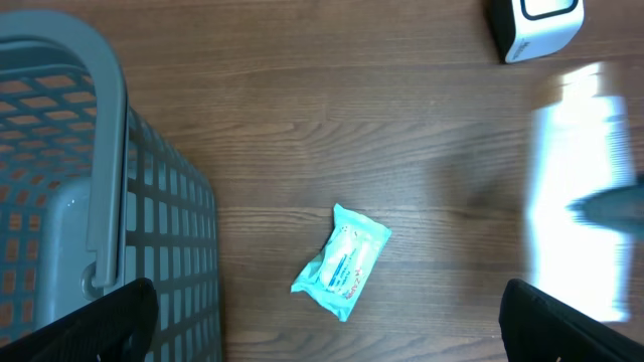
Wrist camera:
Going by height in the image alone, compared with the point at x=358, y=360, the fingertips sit higher.
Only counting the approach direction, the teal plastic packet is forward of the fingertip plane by 23.5 cm.
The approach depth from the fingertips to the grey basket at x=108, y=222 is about 7.1 cm.
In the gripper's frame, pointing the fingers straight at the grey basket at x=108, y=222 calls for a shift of 11.1 cm to the left and 2.1 cm down.
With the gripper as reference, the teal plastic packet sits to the right.
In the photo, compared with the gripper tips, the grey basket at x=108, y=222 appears higher.
